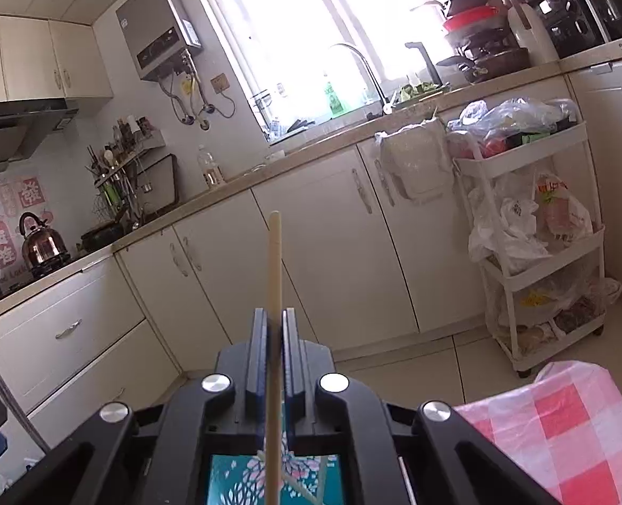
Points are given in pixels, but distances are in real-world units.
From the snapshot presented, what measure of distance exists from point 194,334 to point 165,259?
36.2 centimetres

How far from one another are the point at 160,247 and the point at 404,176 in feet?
3.149

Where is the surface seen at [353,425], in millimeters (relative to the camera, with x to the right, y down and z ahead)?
(10, 39, 67)

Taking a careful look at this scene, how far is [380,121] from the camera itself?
86.6 centimetres

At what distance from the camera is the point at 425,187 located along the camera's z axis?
0.801 meters

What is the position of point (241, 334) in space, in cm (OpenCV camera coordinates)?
(-27.7, 33.6, 128.1)

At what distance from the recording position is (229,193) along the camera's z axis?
3.518ft

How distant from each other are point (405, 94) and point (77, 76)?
177.0cm

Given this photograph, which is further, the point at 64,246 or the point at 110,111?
the point at 110,111

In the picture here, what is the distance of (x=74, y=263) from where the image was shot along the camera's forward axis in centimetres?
106.3

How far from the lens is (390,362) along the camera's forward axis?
1.116m

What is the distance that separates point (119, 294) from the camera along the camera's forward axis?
49.44 inches

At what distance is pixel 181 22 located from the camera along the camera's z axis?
1.245 m

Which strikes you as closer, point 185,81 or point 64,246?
point 64,246

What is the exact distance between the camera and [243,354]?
96 millimetres

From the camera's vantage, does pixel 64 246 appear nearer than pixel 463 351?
No

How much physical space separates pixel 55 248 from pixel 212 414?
161.0 centimetres
